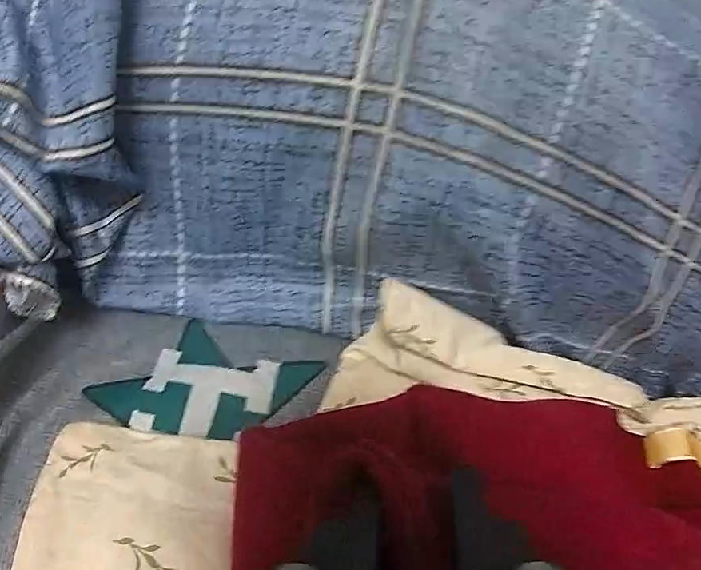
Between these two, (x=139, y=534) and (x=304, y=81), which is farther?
(x=304, y=81)

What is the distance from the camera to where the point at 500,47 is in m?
0.162

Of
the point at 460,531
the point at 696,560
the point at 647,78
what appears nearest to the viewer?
the point at 460,531

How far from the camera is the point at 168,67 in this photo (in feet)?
0.574

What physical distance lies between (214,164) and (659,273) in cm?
20.0

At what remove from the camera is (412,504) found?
107mm

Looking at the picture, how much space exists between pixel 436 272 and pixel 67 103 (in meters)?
0.169

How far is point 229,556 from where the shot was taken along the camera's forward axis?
14.2cm

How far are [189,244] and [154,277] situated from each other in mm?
23

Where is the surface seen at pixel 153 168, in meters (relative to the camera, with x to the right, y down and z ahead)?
(-0.087, -0.053, 0.201)

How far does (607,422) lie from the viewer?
0.190 metres

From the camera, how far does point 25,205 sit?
0.165m

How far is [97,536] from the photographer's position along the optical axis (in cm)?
13.8

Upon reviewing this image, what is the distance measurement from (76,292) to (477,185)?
0.620 feet

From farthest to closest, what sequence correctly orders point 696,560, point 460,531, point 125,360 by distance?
point 125,360
point 696,560
point 460,531

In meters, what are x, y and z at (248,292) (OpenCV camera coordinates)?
(-0.049, 0.003, 0.233)

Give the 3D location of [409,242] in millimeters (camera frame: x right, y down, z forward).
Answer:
(24, -17, 198)

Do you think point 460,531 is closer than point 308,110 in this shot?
Yes

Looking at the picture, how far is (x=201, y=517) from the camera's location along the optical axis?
0.151 m

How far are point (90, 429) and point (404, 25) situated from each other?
19.5 cm

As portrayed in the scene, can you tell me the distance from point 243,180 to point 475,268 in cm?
10.2

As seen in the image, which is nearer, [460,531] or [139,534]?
[460,531]

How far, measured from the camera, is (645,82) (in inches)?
6.30
